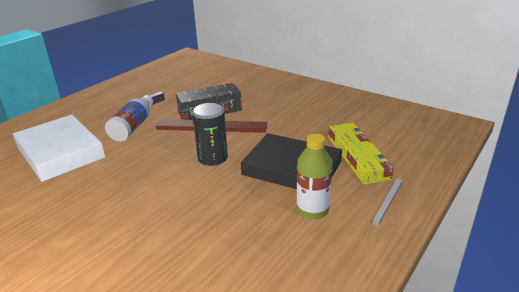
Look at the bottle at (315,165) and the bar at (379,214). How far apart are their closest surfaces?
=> 8 cm.
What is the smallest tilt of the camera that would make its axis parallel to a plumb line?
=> 58 degrees.
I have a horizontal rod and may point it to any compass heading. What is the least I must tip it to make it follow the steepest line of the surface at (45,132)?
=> 0 degrees.
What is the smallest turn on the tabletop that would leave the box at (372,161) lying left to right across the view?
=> 76 degrees.
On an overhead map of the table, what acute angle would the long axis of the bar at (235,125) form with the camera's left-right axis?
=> 6 degrees.
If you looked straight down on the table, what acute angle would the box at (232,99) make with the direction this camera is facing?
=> 70 degrees.
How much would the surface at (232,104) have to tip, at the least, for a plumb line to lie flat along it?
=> 0 degrees.
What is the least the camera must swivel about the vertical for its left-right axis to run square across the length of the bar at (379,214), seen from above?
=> 32 degrees.
